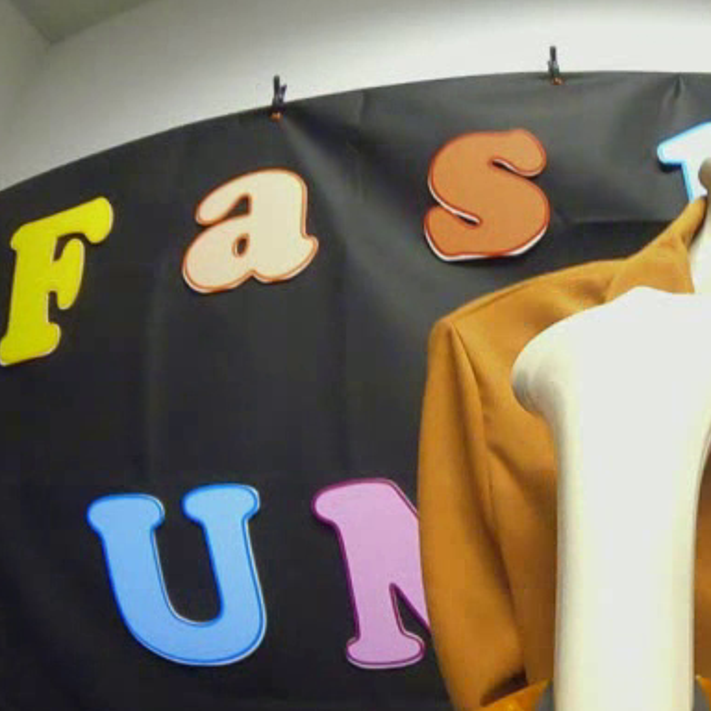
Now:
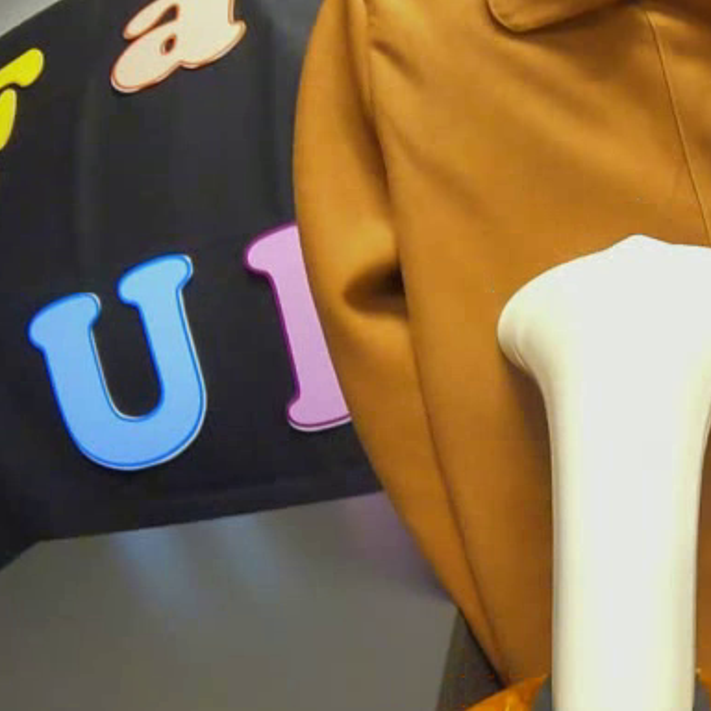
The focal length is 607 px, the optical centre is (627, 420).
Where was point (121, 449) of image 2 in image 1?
[178, 645]
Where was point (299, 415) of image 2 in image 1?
[358, 654]
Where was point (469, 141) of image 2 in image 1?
hidden
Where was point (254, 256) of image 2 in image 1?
[322, 505]
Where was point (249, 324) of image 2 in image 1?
[314, 567]
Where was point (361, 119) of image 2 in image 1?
[485, 536]
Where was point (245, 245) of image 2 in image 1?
[314, 493]
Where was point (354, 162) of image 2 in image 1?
[481, 579]
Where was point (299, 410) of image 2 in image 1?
[358, 649]
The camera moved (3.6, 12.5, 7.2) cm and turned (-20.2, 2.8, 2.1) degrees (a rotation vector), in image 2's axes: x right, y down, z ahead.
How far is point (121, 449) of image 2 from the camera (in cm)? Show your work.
Match in image 1: (178, 645)
Lens distortion: too large to triangulate
Depth by eye ≈ 65.9 cm
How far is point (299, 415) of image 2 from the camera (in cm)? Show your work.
Match in image 1: (358, 654)
Lens distortion: too large to triangulate
Depth by eye ≈ 74.8 cm
